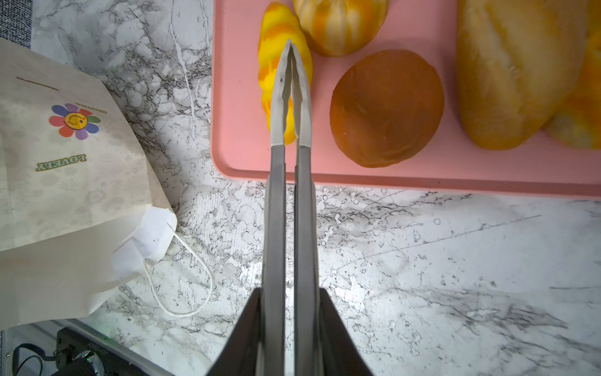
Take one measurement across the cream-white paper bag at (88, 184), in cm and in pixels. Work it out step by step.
True size ≈ 31.1 cm
Edges: (88, 74), (88, 315)
Size in the image = 315 - 74 = 241 px
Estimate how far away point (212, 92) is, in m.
0.26
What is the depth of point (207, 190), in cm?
28.0
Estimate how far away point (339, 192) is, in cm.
22.7
